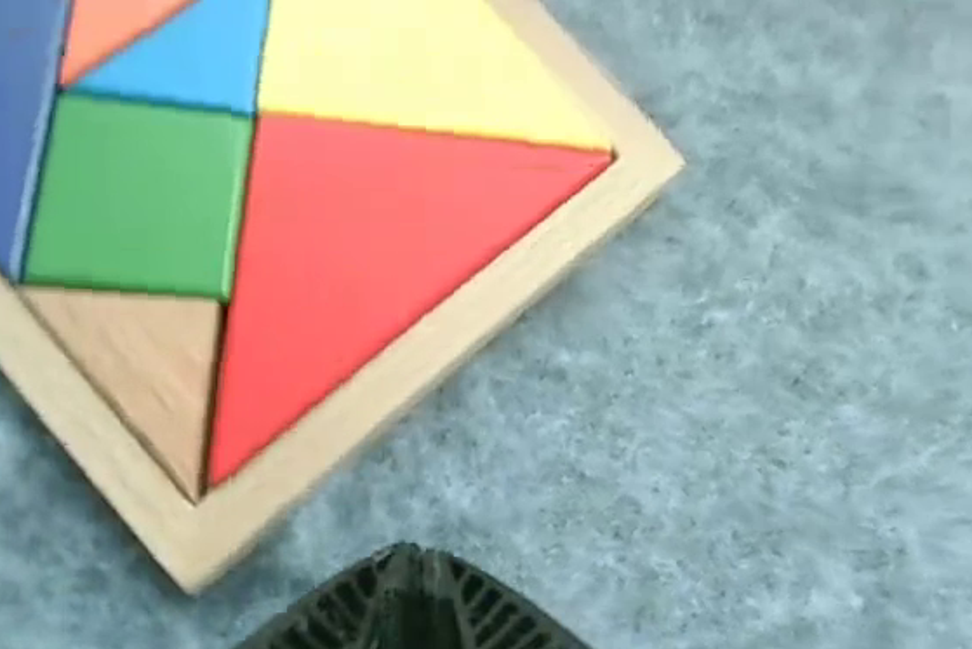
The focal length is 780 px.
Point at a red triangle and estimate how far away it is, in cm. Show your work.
Pixel: (371, 221)
Opposite edges: (256, 130), (413, 321)
Apparent size = √((413 - 256)² + (321 - 130)²) = 247 px
Real size ≈ 4.6 cm
Distance from the camera = focal length × real size / apparent size = 780 × 4.6 / 247 = 14.5 cm
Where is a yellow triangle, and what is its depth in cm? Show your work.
Pixel: (432, 65)
Opposite edges: (266, 43), (556, 77)
Apparent size = √((556 - 266)² + (77 - 43)²) = 292 px
Real size ≈ 5.6 cm
Distance from the camera = focal length × real size / apparent size = 780 × 5.6 / 292 = 15.0 cm
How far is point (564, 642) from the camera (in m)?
0.100
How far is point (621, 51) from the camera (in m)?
0.169
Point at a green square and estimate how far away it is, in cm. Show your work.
Pixel: (143, 181)
Opposite edges: (40, 187), (240, 212)
Apparent size = √((240 - 40)² + (212 - 187)²) = 202 px
Real size ≈ 3.5 cm
Distance from the camera = focal length × real size / apparent size = 780 × 3.5 / 202 = 13.5 cm
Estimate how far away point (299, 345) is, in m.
0.138
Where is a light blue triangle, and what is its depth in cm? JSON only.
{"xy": [200, 60], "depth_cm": 14.7}
